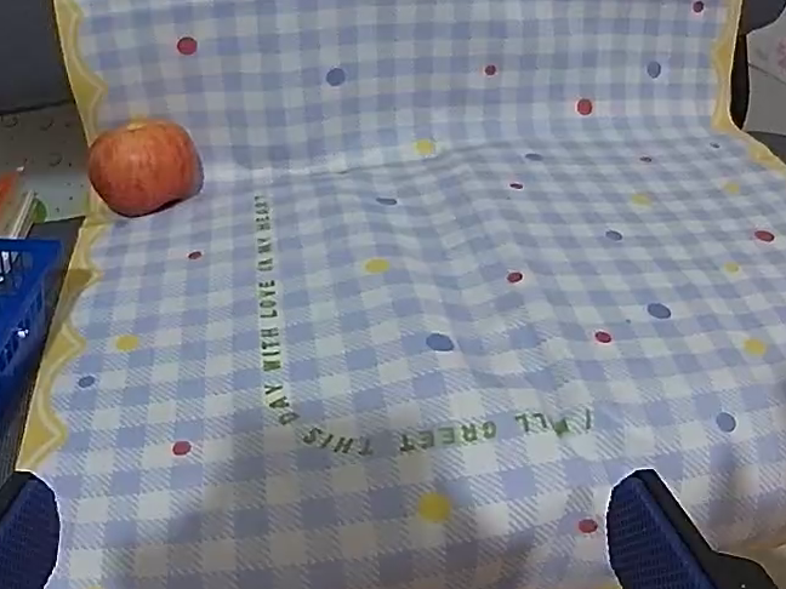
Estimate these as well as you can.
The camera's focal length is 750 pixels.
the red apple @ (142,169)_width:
3 inches
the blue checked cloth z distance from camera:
18 inches
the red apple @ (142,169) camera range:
21 inches
